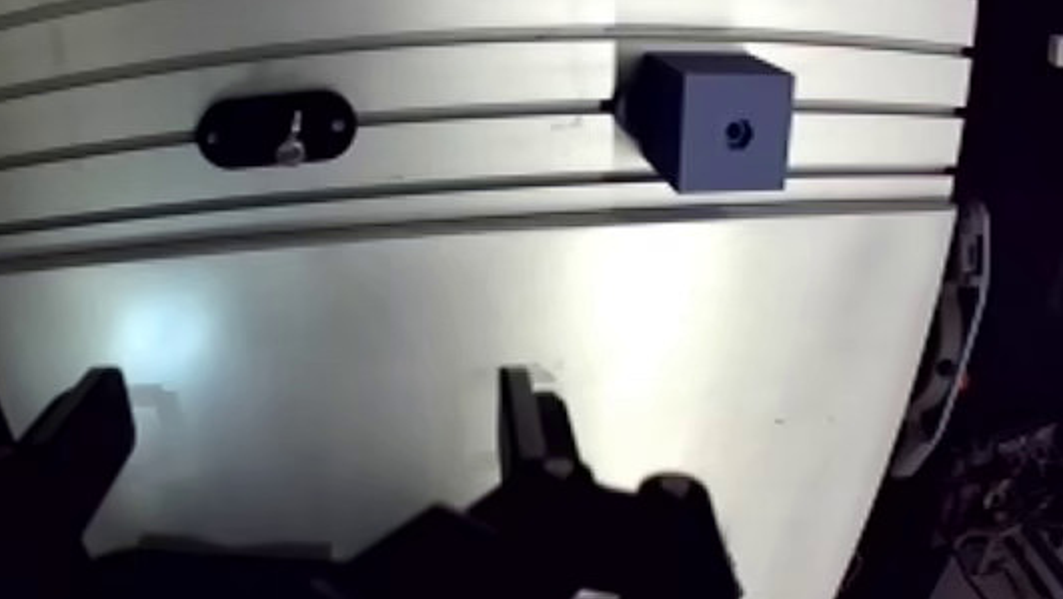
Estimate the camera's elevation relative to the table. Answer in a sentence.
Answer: The camera is at 48.5 centimetres.
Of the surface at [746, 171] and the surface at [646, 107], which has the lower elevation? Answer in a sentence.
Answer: It's the surface at [646, 107].
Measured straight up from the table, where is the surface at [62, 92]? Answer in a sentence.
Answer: It's 0.0 centimetres up.
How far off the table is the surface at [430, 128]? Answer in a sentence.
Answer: Its height is 0.0 centimetres.
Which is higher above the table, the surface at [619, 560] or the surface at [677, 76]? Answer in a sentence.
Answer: The surface at [619, 560] is higher.
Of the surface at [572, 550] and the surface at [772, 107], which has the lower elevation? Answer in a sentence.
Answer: It's the surface at [772, 107].
